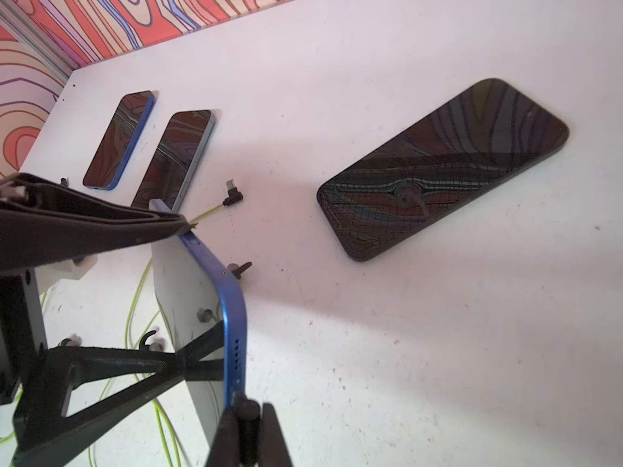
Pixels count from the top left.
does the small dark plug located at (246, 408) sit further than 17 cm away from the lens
No
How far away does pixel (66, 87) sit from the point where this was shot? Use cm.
Around 55.8 cm.
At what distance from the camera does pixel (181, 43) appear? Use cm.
Estimated at 46.0 cm.
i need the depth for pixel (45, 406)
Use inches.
It's 4.8 in away.
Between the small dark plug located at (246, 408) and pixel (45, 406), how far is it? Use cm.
About 11.4 cm, straight-line.
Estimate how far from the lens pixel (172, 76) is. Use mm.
It's about 432 mm away.
